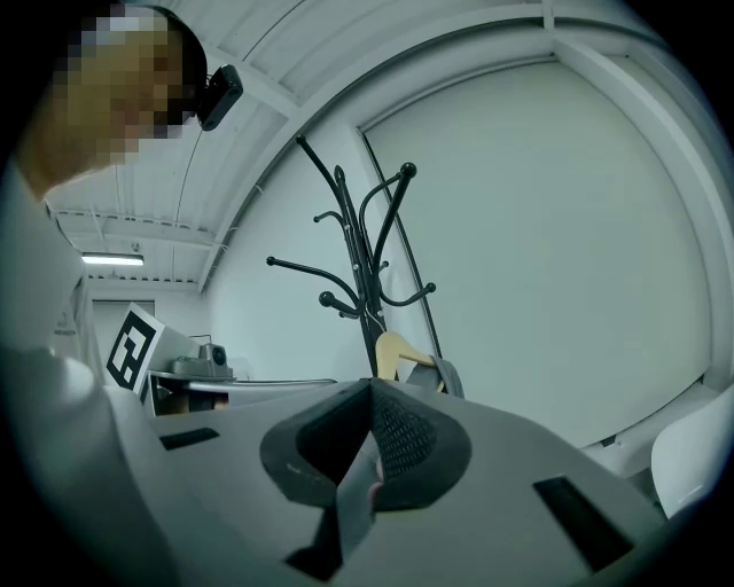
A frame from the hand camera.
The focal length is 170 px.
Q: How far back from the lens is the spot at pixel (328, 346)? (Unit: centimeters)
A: Somewhere near 78.6 cm.
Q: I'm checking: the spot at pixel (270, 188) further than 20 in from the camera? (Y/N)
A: Y
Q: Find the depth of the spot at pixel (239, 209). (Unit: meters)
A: The spot at pixel (239, 209) sits about 1.368 m away.
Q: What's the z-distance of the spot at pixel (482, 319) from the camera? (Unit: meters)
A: 0.577 m from the camera.
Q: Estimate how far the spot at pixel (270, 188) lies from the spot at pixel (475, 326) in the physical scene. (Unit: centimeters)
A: They're about 167.4 cm apart.
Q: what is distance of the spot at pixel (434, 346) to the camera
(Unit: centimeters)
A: 64.8 cm or so.
